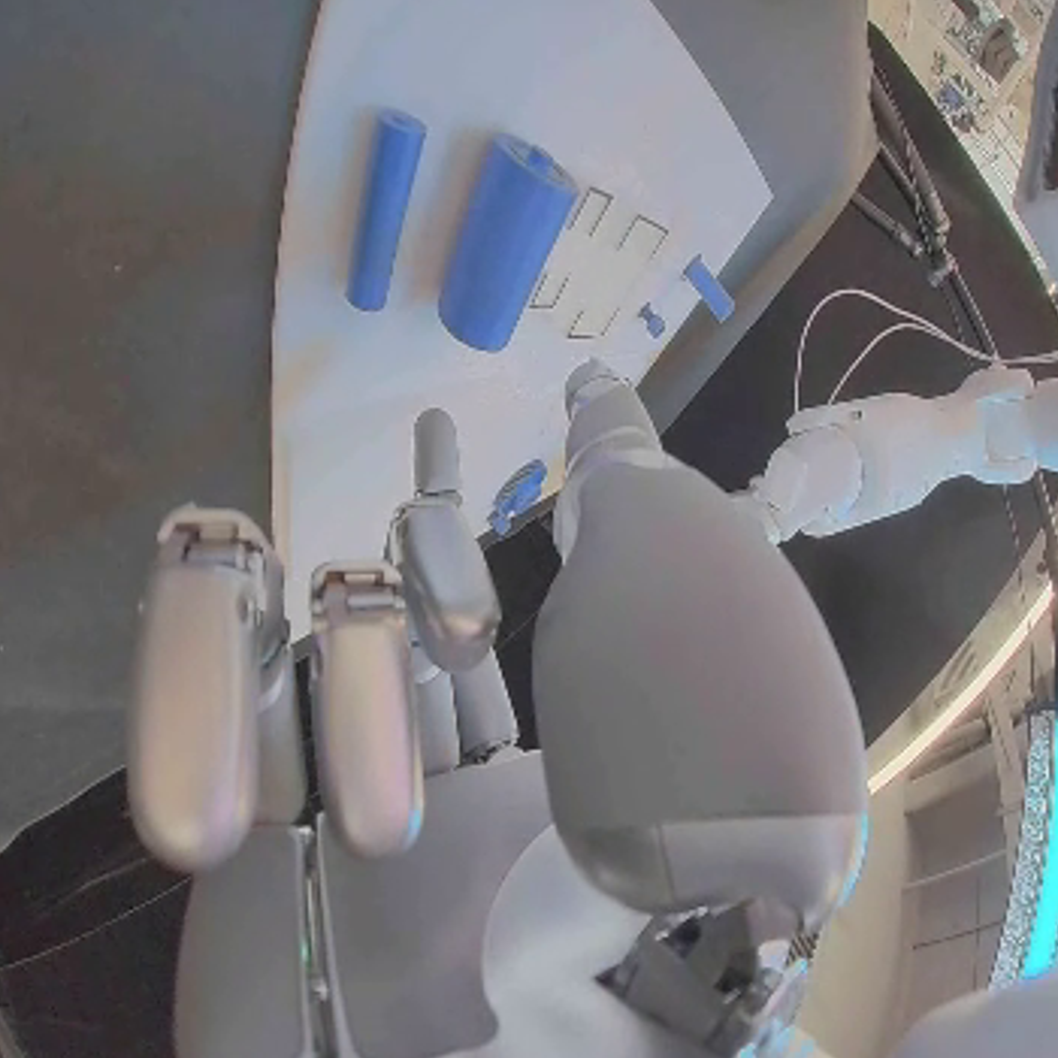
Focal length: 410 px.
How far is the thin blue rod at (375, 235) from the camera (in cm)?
10.3
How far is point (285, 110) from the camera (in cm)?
7.3
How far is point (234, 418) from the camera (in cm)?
13.1
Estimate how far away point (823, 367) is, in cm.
59.6
